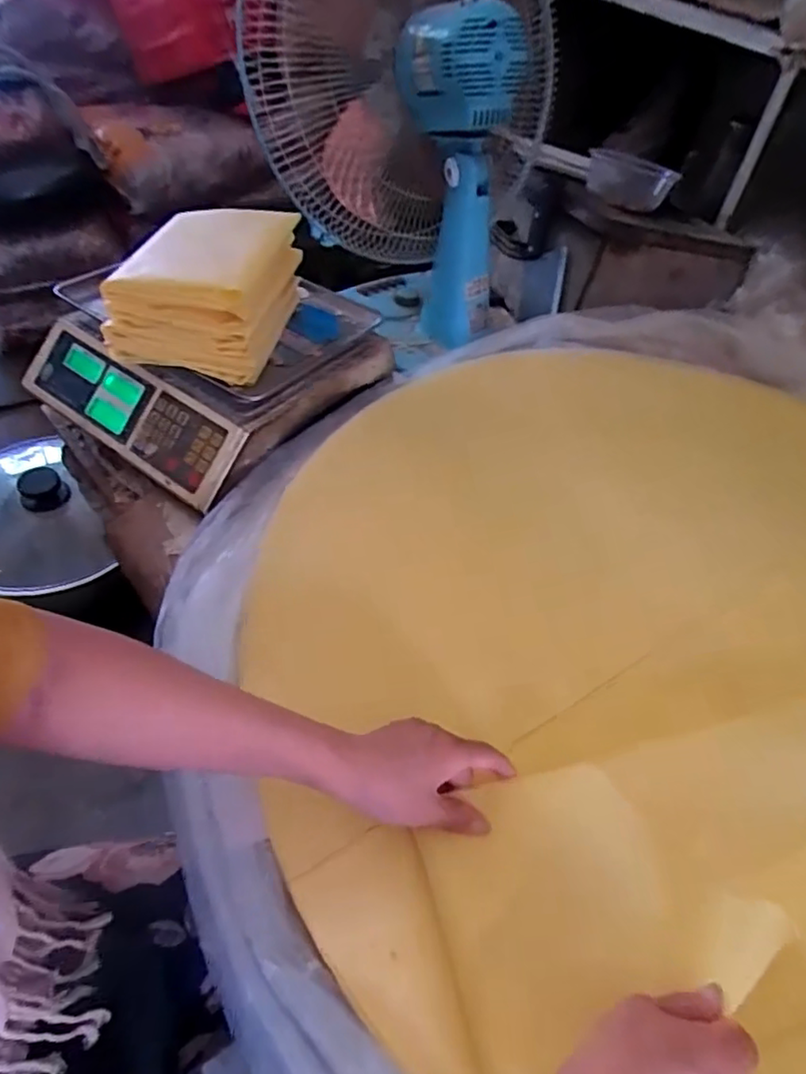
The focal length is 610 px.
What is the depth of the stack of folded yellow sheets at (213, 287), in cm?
66.2
